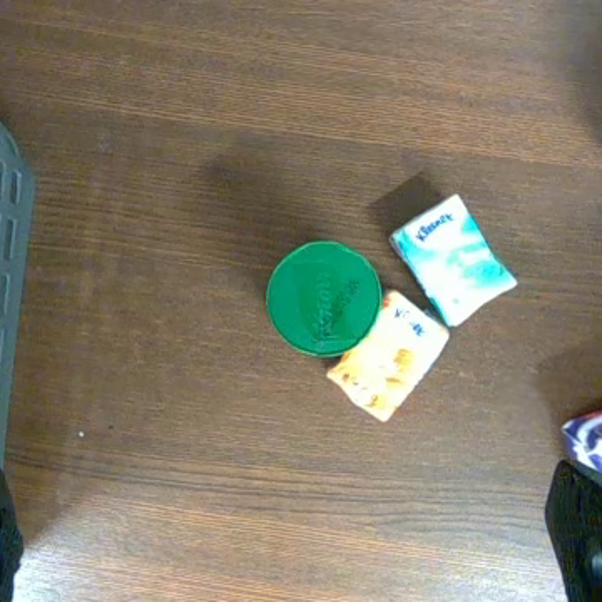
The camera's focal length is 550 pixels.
the teal packet at pixel (440, 244) width (real) = 0.05 meters
the teal packet at pixel (440, 244) length estimate = 0.07 meters
closer to viewer the green lid at pixel (325, 293) vs the teal packet at pixel (440, 244) = the green lid
the green lid at pixel (325, 293) - width = 0.06 meters
